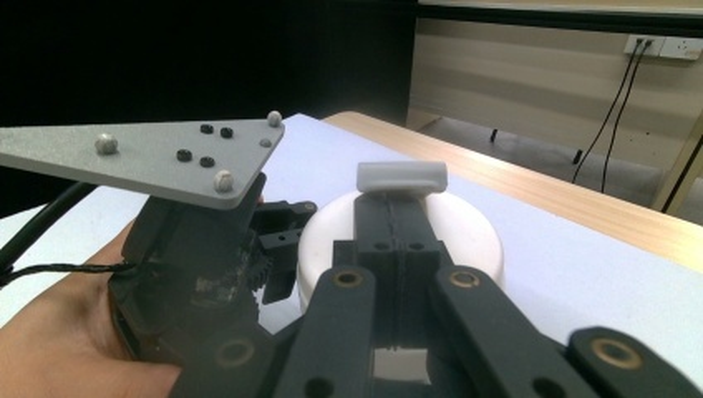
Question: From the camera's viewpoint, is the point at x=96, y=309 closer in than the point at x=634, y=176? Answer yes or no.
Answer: Yes.

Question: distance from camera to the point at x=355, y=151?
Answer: About 0.452 metres.

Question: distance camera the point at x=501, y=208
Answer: About 0.340 metres.

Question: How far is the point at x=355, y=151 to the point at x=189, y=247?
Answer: About 0.347 metres.

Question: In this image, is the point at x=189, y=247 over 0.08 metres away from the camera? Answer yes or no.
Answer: Yes.

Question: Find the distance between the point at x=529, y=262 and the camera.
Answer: About 0.280 metres.

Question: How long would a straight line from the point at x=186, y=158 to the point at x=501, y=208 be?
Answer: About 0.303 metres.

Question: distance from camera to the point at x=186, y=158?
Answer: About 0.106 metres.

